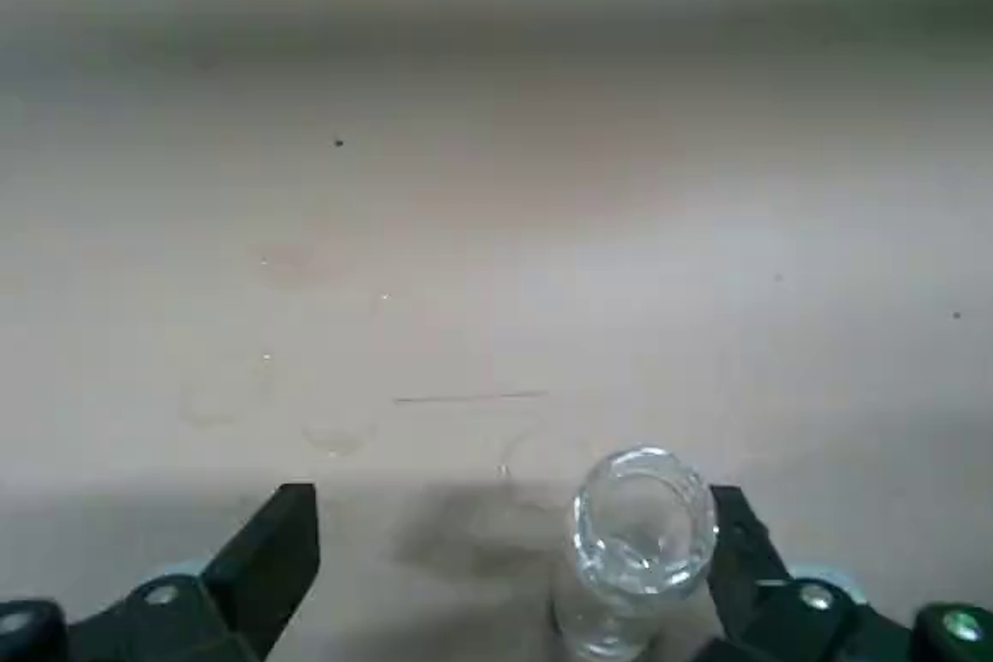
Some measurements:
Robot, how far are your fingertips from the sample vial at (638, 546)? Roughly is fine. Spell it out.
Four centimetres
